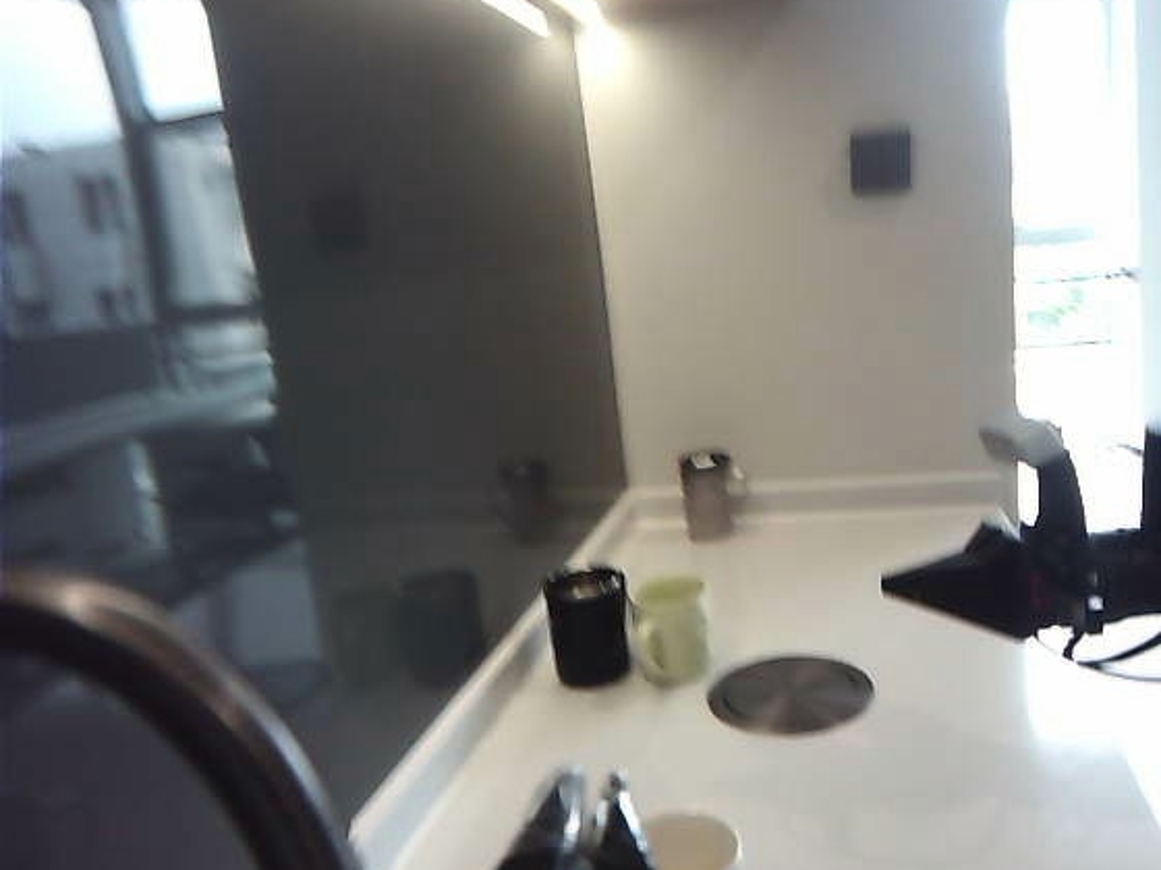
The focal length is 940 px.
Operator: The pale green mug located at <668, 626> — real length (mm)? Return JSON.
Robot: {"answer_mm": 114}
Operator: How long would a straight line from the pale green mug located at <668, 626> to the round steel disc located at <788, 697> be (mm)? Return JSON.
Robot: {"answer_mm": 139}
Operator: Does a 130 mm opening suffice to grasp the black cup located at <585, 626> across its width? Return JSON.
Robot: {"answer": true}
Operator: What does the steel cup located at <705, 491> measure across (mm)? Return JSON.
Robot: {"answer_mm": 79}
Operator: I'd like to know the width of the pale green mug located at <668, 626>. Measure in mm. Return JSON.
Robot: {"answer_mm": 78}
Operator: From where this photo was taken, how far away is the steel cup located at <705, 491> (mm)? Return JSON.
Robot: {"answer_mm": 1407}
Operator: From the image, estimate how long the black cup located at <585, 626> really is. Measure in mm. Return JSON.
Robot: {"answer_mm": 126}
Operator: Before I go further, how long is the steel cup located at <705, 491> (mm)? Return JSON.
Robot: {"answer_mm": 135}
